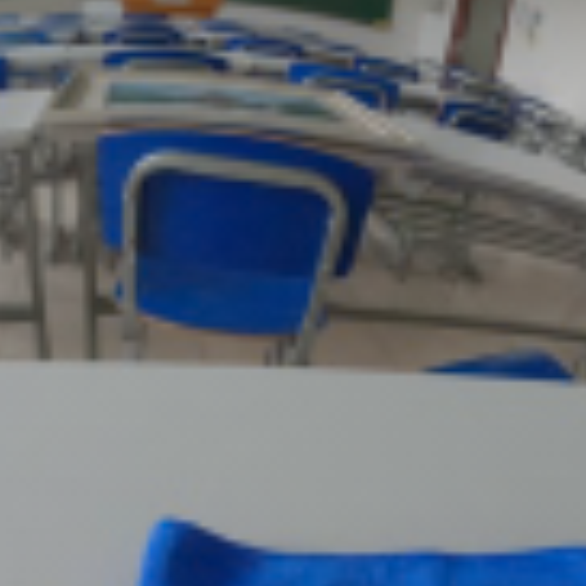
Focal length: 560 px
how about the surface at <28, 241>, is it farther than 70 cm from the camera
Yes.
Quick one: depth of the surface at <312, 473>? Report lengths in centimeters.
It's 29 cm away.
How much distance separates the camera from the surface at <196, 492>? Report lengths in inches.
Estimated at 10 in.
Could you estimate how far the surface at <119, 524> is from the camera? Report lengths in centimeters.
I'd estimate 23 cm.
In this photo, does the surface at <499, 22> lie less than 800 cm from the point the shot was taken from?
Yes.
